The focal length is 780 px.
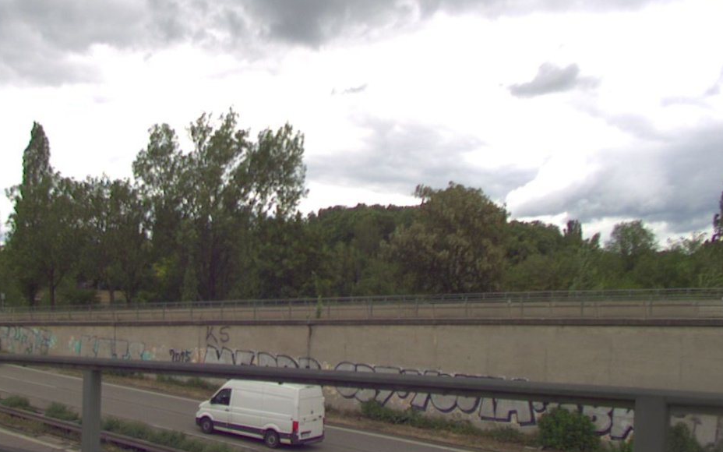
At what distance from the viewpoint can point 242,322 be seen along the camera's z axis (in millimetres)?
43170

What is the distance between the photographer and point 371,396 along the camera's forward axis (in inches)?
1521

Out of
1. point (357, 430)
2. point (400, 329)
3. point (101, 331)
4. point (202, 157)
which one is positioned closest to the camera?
point (357, 430)

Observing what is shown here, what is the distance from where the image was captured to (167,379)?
46.2 meters

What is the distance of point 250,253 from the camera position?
64.1 meters

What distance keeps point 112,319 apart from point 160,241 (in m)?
16.1

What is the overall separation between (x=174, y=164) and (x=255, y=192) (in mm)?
8353

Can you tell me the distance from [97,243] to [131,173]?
299 inches

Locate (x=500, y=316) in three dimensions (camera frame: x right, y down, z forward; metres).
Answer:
(7.10, 4.62, 42.40)

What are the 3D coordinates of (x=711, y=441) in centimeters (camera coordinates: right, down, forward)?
(1275, 783, 3115)

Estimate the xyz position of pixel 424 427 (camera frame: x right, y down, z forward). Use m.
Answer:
(2.85, 9.00, 36.31)

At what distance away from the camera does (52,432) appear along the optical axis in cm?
2964

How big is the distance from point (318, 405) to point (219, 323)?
53.4 ft

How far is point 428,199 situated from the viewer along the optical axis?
48842 mm

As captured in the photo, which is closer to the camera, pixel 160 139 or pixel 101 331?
pixel 101 331

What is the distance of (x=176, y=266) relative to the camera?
236 feet

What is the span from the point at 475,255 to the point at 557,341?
13.2m

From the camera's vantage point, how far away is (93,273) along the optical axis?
198 ft

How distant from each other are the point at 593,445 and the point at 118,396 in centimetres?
2455

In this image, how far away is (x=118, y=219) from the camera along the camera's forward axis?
6181 cm

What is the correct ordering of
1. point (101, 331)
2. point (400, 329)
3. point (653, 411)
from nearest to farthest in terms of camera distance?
1. point (653, 411)
2. point (400, 329)
3. point (101, 331)

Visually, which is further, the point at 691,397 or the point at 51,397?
the point at 51,397

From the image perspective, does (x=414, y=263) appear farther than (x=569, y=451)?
Yes
